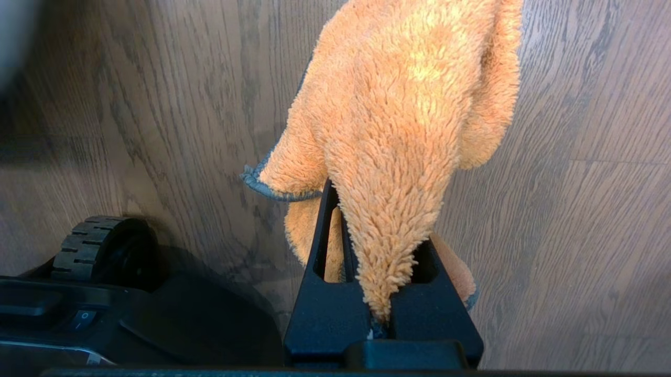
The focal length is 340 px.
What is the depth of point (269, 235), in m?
0.493
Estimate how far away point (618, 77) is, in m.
0.351
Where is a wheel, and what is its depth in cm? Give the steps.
Location: (105, 252)
Edge pixels: (61, 244), (159, 256)
Size in pixels = √((159 - 61)² + (256 - 244)²) = 99 px
Actual size ≈ 12.7 cm
Depth = focal length · actual size / size in pixels = 340 · 12.7 / 99 = 43.6 cm
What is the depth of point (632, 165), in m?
0.391
